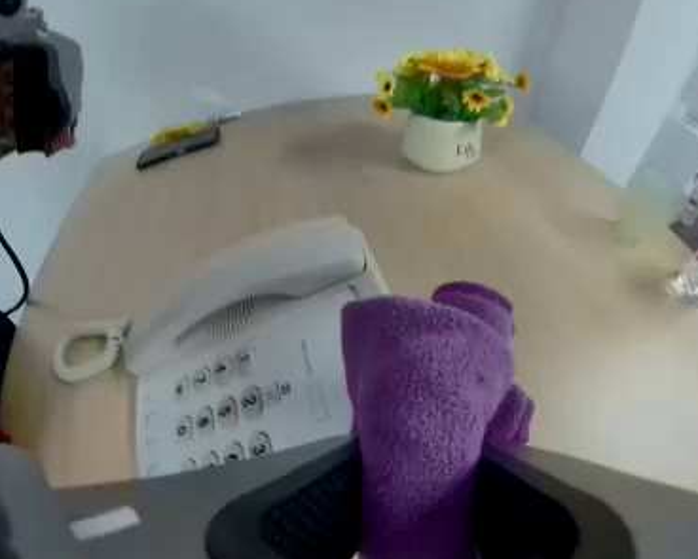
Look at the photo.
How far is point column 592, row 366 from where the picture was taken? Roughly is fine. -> approximately 19 cm
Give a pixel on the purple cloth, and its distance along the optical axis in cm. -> column 425, row 440, 7 cm
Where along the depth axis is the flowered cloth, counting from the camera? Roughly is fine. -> not in this picture
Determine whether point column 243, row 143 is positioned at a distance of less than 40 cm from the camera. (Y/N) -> N
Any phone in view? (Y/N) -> Y
